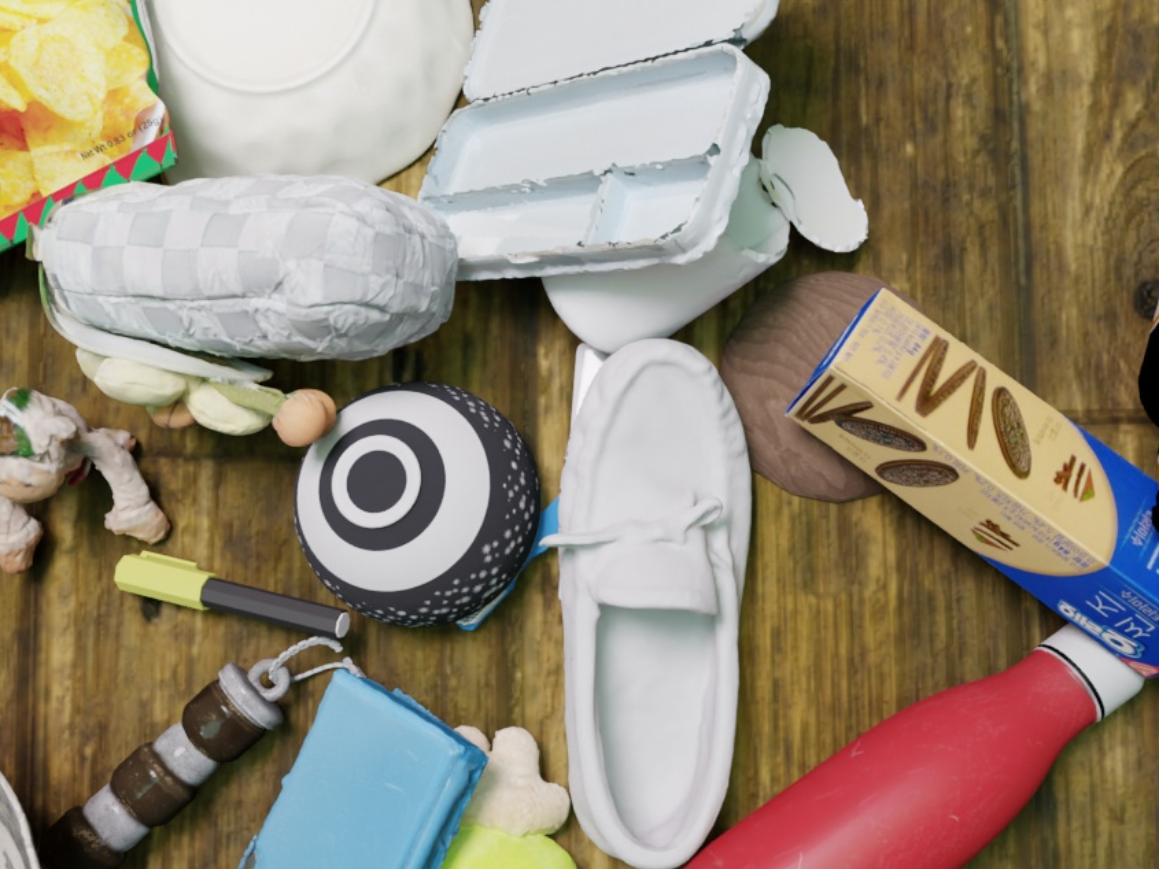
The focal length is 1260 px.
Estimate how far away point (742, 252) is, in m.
0.576
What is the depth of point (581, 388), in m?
0.622
